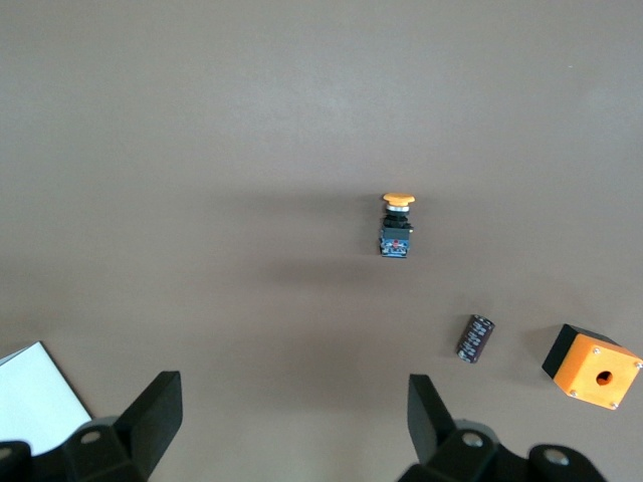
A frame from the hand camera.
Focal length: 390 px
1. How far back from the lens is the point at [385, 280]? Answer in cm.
about 54 cm
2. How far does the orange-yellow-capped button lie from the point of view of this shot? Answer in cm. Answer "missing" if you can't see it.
about 49 cm
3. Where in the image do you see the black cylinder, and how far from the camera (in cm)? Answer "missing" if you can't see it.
[474, 338], 53 cm
